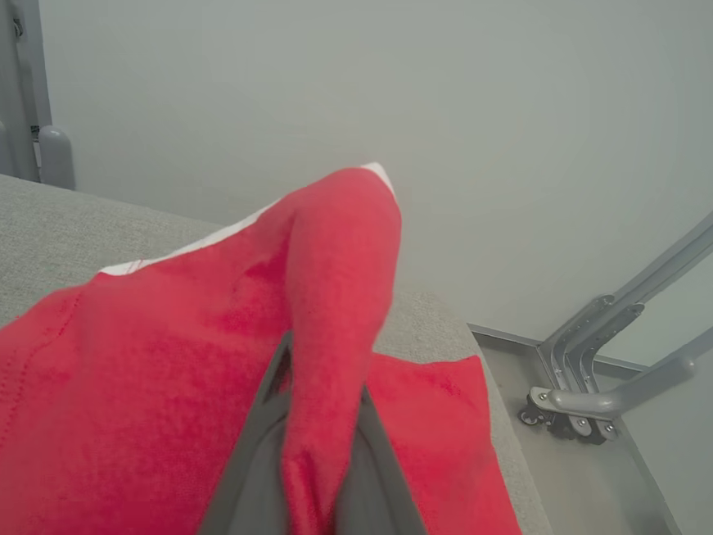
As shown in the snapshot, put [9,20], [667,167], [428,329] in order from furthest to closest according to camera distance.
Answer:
[667,167] → [9,20] → [428,329]

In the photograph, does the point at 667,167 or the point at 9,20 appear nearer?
the point at 9,20

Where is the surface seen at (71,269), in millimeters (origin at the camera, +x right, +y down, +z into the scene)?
(-178, 0, 232)

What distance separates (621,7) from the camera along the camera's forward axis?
0.473 meters

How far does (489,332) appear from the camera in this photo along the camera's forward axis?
776mm

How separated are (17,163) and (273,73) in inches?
14.34

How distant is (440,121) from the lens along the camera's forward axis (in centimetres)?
53.6

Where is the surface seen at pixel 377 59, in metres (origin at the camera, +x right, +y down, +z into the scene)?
(0.022, -0.237, 0.488)

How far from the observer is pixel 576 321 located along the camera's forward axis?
2.501 ft

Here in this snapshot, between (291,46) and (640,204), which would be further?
(640,204)

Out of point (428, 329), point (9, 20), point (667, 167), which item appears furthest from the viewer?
point (667, 167)

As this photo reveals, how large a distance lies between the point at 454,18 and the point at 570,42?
0.440ft

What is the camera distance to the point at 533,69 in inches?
19.95

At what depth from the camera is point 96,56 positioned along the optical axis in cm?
45.8

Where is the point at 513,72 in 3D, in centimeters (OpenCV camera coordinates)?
(17.9, -22.3, 50.7)

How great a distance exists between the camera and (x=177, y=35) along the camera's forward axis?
0.454 meters

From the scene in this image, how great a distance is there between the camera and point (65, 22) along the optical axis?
0.434 m

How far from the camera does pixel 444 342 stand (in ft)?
1.053

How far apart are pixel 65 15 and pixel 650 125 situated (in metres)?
0.706

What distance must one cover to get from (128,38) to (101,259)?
1.109 feet

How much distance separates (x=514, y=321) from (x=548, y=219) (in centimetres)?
21.1

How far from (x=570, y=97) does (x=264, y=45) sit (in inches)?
14.42
